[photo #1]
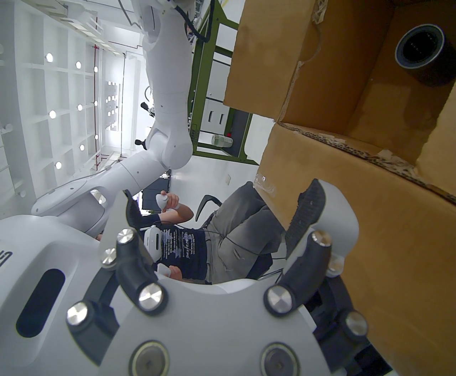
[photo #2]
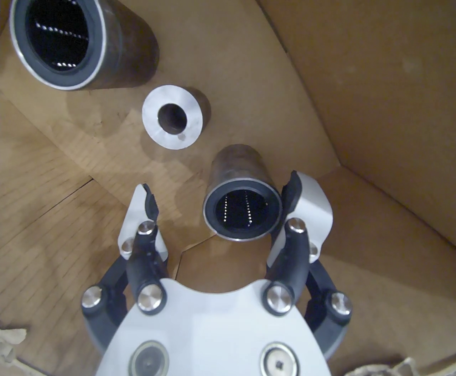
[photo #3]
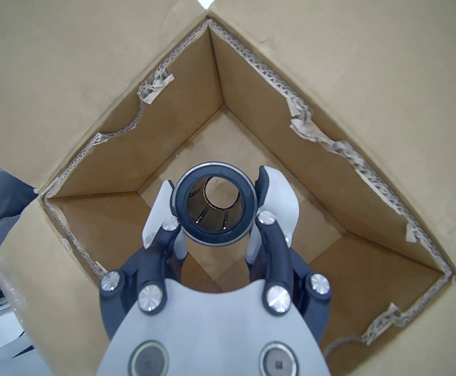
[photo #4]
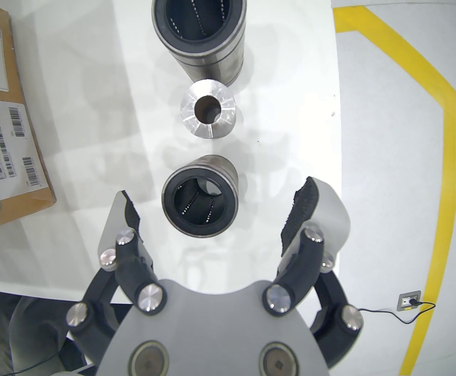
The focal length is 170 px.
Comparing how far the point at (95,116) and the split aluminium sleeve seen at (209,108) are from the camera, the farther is the point at (95,116).
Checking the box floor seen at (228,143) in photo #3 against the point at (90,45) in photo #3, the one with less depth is the point at (90,45) in photo #3.
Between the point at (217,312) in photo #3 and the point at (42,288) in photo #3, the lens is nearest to the point at (217,312) in photo #3.
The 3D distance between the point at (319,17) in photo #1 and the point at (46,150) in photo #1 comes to 6.737 m.
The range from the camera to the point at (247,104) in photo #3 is 0.204 m.
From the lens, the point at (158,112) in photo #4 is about 0.166 m away.
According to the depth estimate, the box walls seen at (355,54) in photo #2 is 0.066 m from the camera.
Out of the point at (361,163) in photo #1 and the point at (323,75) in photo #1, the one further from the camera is the point at (323,75) in photo #1.
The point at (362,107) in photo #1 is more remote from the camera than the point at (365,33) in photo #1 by 0.049 m.
